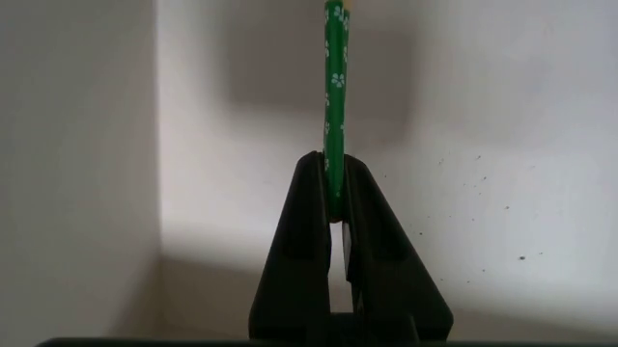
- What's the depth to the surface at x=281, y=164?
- I'd estimate 17.3 cm.
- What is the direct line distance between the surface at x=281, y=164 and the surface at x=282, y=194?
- I get 1.8 cm.
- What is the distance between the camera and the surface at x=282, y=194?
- Its depth is about 18.0 cm.
